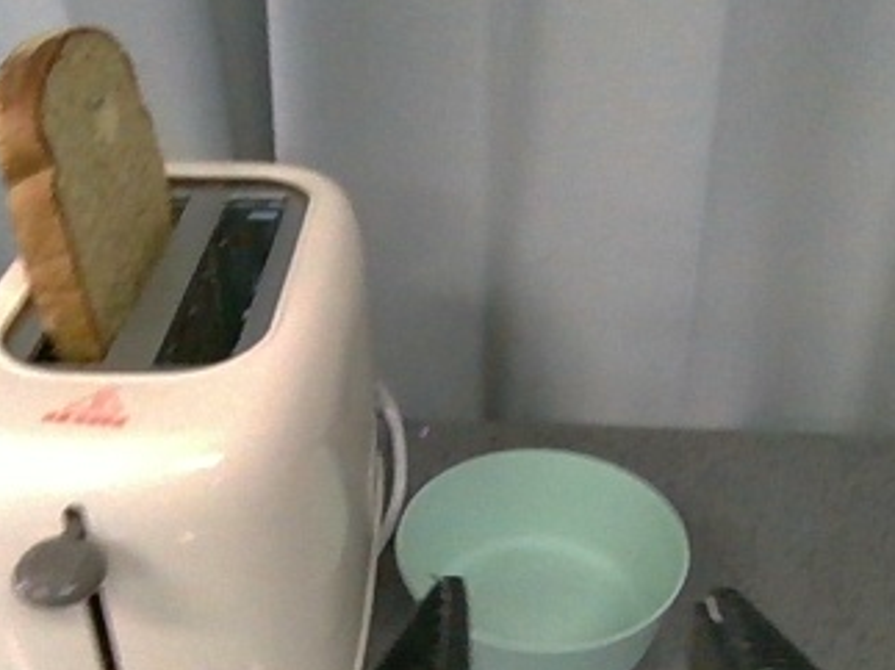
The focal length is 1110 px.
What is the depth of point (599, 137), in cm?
51.8
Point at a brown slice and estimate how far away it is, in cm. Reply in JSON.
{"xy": [70, 125], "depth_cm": 36.0}
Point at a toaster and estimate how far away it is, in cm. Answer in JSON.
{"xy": [151, 519], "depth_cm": 31.2}
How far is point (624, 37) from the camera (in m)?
0.486
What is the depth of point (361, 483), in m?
0.436
